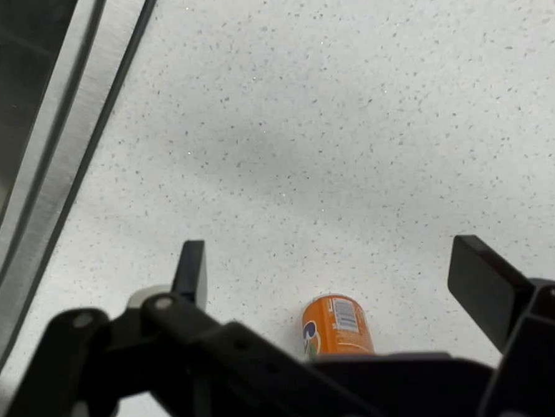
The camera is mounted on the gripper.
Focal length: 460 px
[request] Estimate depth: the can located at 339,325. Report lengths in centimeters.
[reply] 39.3
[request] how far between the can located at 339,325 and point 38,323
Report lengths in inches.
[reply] 11.6
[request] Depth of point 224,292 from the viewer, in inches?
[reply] 16.9
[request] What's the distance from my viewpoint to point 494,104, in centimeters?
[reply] 35.8
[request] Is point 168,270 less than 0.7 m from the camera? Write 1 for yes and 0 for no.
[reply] 1
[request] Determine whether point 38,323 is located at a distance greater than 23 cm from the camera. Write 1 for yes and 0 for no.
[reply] 1
